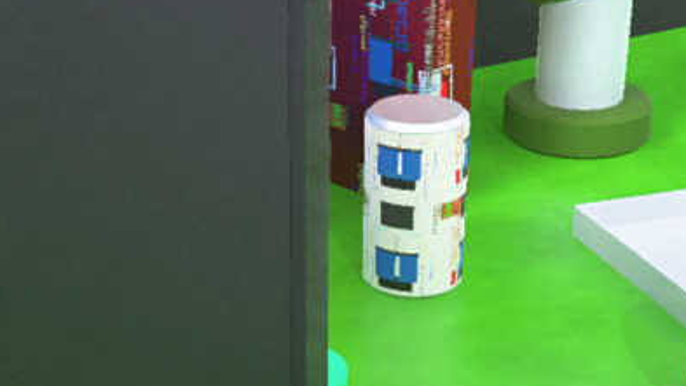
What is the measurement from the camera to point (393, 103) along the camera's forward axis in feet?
3.057

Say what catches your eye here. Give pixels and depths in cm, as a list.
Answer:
- can [414, 194]: 91.0 cm

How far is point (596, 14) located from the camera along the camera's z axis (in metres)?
1.149

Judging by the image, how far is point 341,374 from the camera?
32.08 inches

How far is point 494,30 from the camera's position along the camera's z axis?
138.6 cm

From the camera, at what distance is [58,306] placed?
481 mm

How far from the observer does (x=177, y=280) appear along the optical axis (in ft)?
1.561
